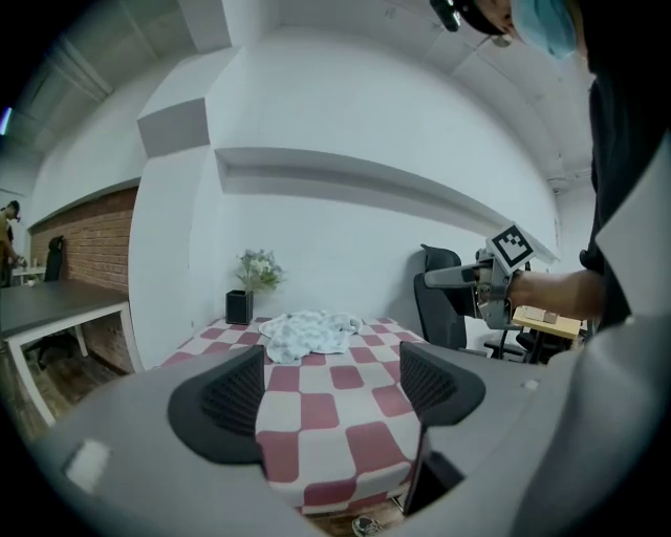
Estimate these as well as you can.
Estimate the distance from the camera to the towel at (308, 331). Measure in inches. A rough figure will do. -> 19 inches.
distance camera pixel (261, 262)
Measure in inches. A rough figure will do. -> 23 inches, roughly.
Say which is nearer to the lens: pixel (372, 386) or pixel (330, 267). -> I'd say pixel (372, 386).
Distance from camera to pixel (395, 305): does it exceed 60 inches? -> no
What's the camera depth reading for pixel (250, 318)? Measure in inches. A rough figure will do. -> The camera is 23 inches from pixel (250, 318).
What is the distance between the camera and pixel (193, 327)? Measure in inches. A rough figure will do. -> The camera is 19 inches from pixel (193, 327).
